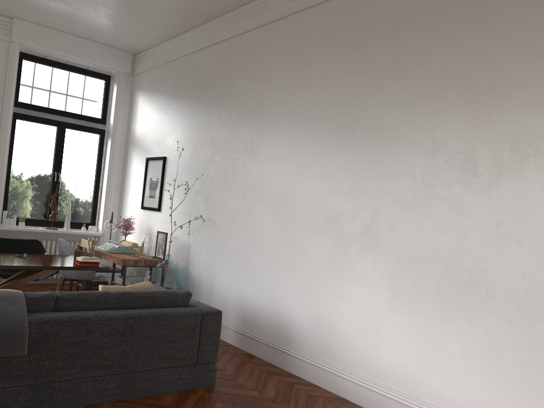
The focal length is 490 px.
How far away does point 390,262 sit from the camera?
400 cm

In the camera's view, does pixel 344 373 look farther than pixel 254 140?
No

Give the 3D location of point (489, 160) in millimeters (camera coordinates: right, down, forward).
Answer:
(1512, -303, 3441)

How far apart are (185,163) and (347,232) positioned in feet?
10.4

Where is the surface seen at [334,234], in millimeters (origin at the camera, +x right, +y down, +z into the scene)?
(570, 283, 4510)

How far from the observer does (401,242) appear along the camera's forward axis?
155 inches

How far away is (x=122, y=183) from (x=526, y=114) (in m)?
6.73

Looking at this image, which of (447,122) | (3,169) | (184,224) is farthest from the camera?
(3,169)

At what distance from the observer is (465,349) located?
3432mm

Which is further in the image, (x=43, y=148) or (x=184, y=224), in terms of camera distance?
(x=43, y=148)

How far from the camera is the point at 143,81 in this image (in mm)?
8187

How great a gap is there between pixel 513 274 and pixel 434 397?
3.58 ft

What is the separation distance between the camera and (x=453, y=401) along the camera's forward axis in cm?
346

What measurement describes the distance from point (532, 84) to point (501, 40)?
42cm

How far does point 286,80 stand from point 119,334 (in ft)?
10.1

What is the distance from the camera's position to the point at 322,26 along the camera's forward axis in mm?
4922

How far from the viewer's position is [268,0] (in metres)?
5.62

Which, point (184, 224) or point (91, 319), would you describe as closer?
point (91, 319)

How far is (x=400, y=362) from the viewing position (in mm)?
3830

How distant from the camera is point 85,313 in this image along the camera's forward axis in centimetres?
353

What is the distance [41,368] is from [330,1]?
406 cm

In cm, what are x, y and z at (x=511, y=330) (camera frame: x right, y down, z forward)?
(156, 83, 320)

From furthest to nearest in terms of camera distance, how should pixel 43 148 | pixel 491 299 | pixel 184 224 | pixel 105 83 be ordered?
1. pixel 105 83
2. pixel 43 148
3. pixel 184 224
4. pixel 491 299
